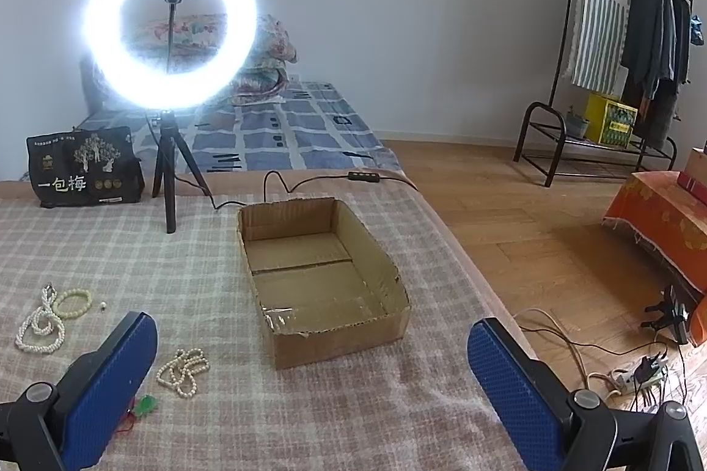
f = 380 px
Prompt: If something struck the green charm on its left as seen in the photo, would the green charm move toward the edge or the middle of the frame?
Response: the middle

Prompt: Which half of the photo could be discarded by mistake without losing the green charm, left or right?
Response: right

